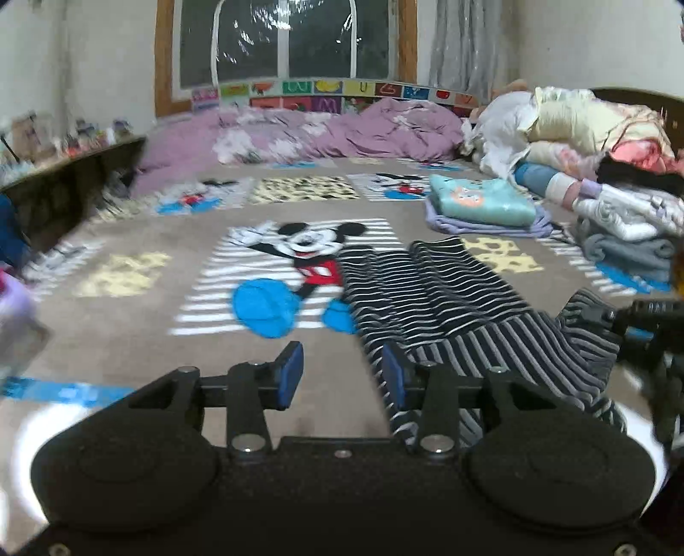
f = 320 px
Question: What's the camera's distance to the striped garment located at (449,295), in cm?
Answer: 34cm

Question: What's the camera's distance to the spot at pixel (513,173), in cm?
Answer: 101cm

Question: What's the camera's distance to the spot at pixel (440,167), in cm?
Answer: 125cm

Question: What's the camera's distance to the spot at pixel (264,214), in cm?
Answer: 67cm

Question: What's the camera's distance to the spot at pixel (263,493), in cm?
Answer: 5cm

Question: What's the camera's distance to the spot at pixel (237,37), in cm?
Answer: 135cm

